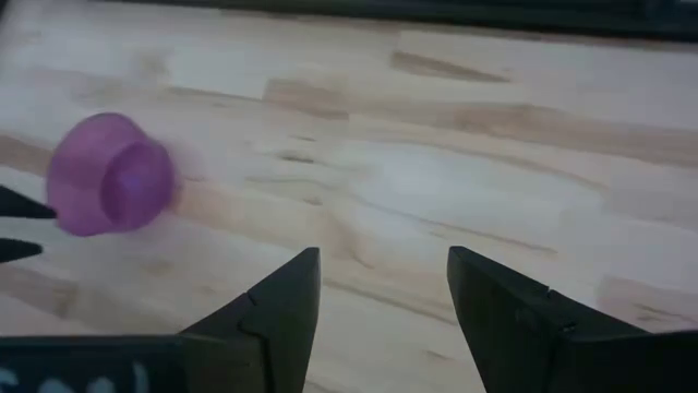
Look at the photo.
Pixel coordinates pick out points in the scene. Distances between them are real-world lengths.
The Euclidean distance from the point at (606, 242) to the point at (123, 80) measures 49.6cm.
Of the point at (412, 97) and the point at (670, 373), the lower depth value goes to the point at (670, 373).
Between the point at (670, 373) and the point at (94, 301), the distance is 43.1cm.
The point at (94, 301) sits 34.8cm from the camera.
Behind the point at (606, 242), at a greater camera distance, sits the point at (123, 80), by 14.7cm.
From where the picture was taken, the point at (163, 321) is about 32.5cm away.
